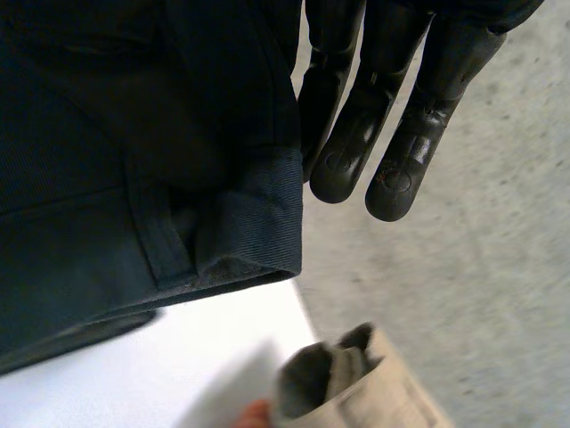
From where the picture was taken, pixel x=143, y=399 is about 23 cm away.
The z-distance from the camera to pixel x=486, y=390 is 56 cm.
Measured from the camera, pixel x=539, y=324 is 53 cm away.
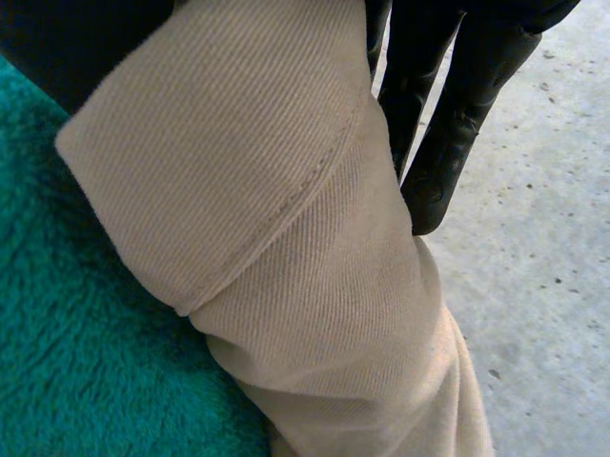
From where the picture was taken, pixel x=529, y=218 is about 50 cm away.
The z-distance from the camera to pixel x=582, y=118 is 53 cm.
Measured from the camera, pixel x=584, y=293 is 46 cm away.
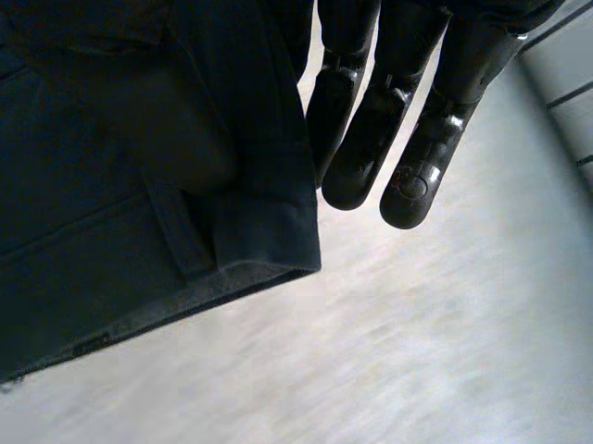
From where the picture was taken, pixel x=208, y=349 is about 54 cm away.
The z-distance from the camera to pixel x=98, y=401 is 46 cm.
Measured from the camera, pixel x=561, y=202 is 112 cm away.
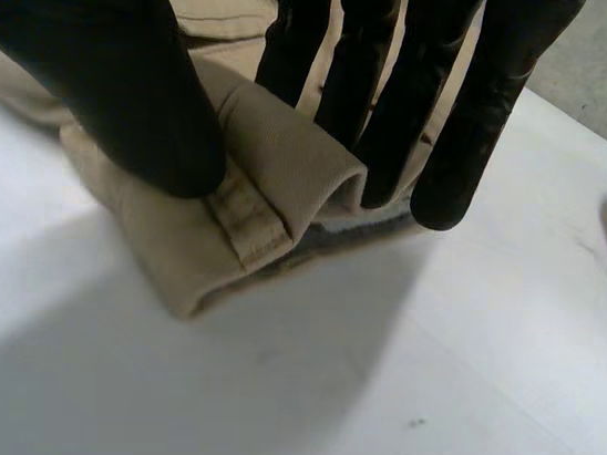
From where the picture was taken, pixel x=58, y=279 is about 11 cm away.
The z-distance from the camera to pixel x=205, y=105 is 8 cm.
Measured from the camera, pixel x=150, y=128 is 7 cm away.
